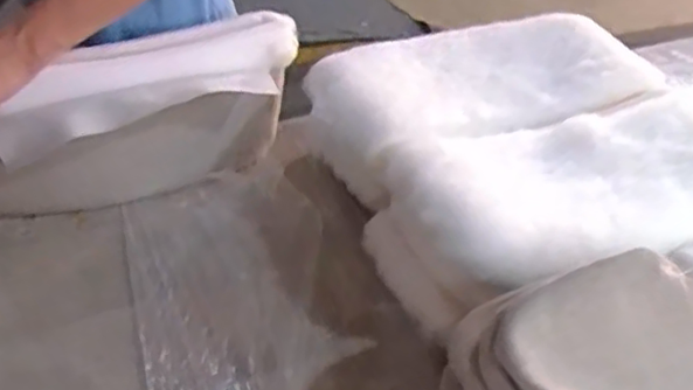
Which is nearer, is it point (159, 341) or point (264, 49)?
point (159, 341)

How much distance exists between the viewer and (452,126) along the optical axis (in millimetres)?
901

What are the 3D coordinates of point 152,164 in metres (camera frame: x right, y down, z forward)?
(-0.258, -0.042, 0.937)

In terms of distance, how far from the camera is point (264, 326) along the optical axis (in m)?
0.816

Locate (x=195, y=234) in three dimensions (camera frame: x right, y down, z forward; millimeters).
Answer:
(-196, 50, 915)

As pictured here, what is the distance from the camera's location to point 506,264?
0.749 metres

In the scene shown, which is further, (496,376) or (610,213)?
(610,213)

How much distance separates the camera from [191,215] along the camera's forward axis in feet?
3.152

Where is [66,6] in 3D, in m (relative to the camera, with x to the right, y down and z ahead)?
(-0.303, -0.204, 0.764)

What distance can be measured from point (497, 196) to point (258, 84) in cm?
34.6

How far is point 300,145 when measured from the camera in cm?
108.1

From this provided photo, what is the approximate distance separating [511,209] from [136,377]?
0.432 meters

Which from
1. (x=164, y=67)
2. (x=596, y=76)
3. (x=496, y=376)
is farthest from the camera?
(x=596, y=76)

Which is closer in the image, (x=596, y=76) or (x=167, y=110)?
(x=167, y=110)

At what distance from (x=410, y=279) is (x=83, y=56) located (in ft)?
1.504

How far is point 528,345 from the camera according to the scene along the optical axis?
0.633 m

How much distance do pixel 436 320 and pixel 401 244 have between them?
0.301ft

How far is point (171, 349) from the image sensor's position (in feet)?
2.505

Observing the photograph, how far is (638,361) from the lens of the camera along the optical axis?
658 millimetres

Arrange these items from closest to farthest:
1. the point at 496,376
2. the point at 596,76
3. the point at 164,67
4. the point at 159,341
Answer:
the point at 496,376 < the point at 159,341 < the point at 164,67 < the point at 596,76

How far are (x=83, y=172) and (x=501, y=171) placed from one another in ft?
1.675

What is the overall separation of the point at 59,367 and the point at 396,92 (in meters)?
0.514

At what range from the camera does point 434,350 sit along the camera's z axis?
78.9 cm
